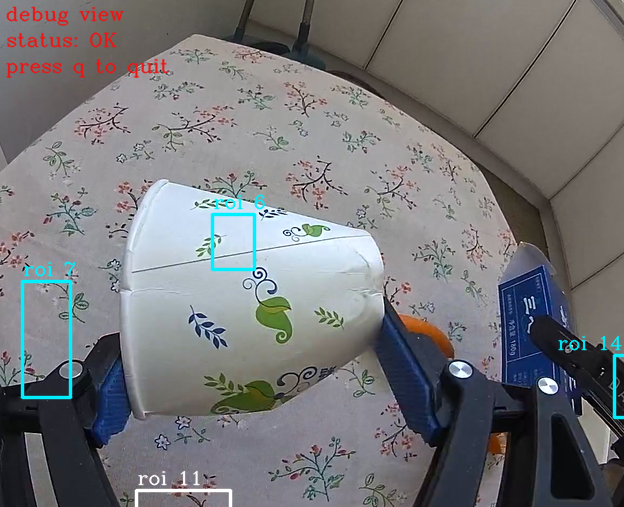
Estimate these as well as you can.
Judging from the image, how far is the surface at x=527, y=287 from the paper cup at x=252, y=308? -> Around 0.204m
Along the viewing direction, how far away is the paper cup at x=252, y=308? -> Around 0.091m
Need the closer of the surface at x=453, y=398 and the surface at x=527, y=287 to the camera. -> The surface at x=453, y=398
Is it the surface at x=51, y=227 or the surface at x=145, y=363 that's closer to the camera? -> The surface at x=145, y=363
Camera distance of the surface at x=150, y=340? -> Around 0.079m
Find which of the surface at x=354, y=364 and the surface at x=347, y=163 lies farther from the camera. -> The surface at x=347, y=163
